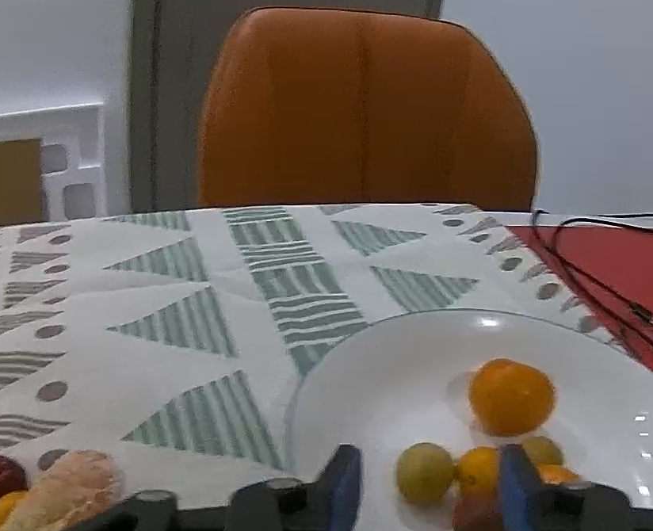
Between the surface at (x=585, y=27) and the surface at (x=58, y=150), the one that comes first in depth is the surface at (x=585, y=27).
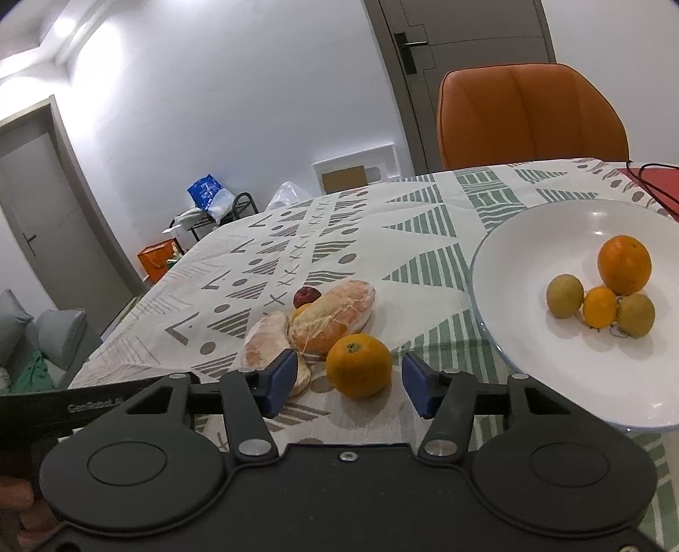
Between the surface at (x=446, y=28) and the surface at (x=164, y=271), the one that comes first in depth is the surface at (x=446, y=28).
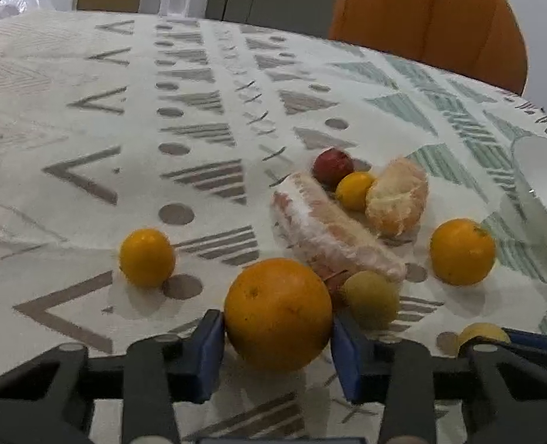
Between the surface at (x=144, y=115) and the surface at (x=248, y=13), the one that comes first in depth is the surface at (x=144, y=115).
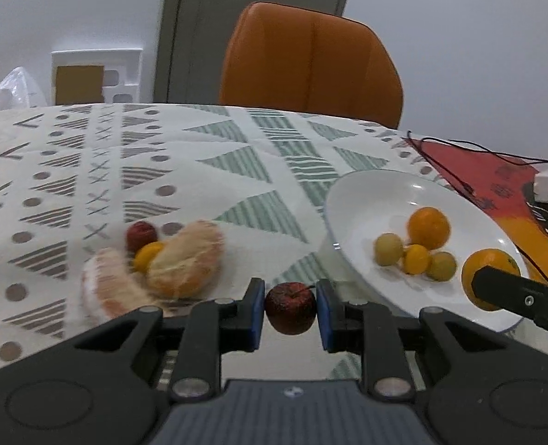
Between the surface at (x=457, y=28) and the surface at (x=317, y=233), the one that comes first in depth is the surface at (x=317, y=233).
